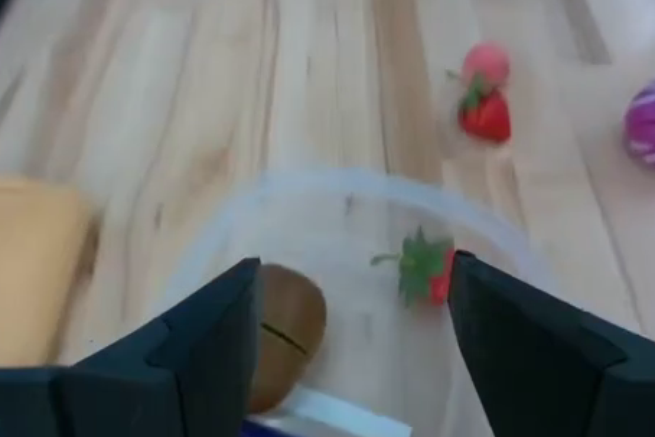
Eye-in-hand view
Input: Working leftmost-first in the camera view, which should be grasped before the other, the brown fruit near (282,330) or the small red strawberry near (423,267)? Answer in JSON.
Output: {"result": "the brown fruit"}
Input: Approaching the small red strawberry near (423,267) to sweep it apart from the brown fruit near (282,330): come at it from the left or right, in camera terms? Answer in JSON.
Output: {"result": "left"}
